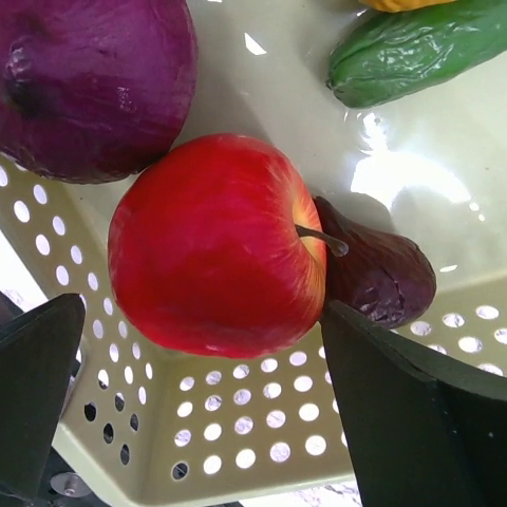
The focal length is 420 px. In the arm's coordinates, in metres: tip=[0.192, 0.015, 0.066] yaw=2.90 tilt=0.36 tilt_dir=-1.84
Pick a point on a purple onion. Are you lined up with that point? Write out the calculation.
Purple onion: pixel (66, 85)
Going straight down, the gripper lands at: (198, 310)
Gap right in the image ≈ -0.032 m
Gap up in the image ≈ 0.077 m
Image right, in the arm's axes = (cos(yaw), sin(yaw)) = (cos(2.90), sin(2.90)) = (-0.971, 0.239)
Image up, in the arm's axes = (-sin(yaw), cos(yaw)) = (-0.239, -0.971)
Move = gap right × image right + gap up × image up = -0.032 × (-0.971, 0.239) + 0.077 × (-0.239, -0.971) = (0.013, -0.082) m
Goal = tip + move = (0.192, 0.015) + (0.013, -0.082) = (0.205, -0.067) m
Distance to move = √(0.013² + (-0.082)²) = 0.083 m
Lined up (within 0.02 m)? 0.083 ≥ 0.02, so no
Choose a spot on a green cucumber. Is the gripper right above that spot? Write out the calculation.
Green cucumber: pixel (414, 48)
Going straight down, the gripper lands at: (198, 310)
Gap right in the image ≈ 0.068 m
Gap up in the image ≈ 0.085 m
Image right, in the arm's axes = (cos(yaw), sin(yaw)) = (cos(2.90), sin(2.90)) = (-0.971, 0.239)
Image up, in the arm's axes = (-sin(yaw), cos(yaw)) = (-0.239, -0.971)
Move = gap right × image right + gap up × image up = 0.068 × (-0.971, 0.239) + 0.085 × (-0.239, -0.971) = (-0.086, -0.066) m
Goal = tip + move = (0.192, 0.015) + (-0.086, -0.066) = (0.106, -0.051) m
Distance to move = √((-0.086)² + (-0.066)²) = 0.108 m
Lined up (within 0.02 m)? 0.108 ≥ 0.02, so no
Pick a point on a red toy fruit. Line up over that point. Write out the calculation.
Red toy fruit: pixel (213, 243)
Going straight down, the gripper lands at: (198, 310)
Gap right in the image ≈ 0.006 m
Gap up in the image ≈ 0.033 m
Image right, in the arm's axes = (cos(yaw), sin(yaw)) = (cos(2.90), sin(2.90)) = (-0.971, 0.239)
Image up, in the arm's axes = (-sin(yaw), cos(yaw)) = (-0.239, -0.971)
Move = gap right × image right + gap up × image up = 0.006 × (-0.971, 0.239) + 0.033 × (-0.239, -0.971) = (-0.014, -0.031) m
Goal = tip + move = (0.192, 0.015) + (-0.014, -0.031) = (0.178, -0.016) m
Distance to move = √((-0.014)² + (-0.031)²) = 0.034 m
Already lined up (within 0.02 m)? 0.034 ≥ 0.02, so no
